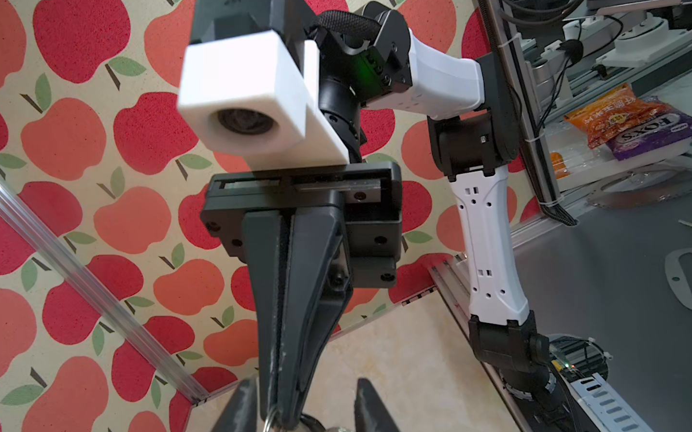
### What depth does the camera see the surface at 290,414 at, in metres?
About 0.118 metres from the camera.

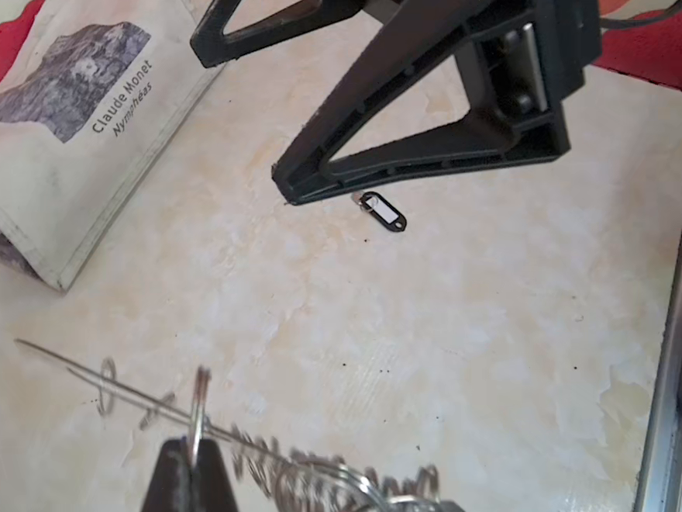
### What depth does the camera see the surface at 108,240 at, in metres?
About 0.477 metres from the camera.

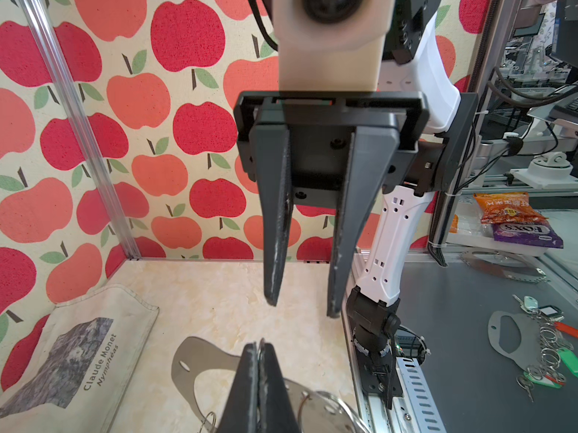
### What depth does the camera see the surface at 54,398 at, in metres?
About 0.378 metres from the camera.

